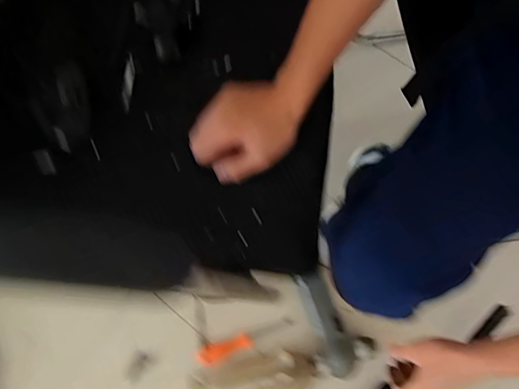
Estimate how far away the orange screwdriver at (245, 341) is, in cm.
81.9
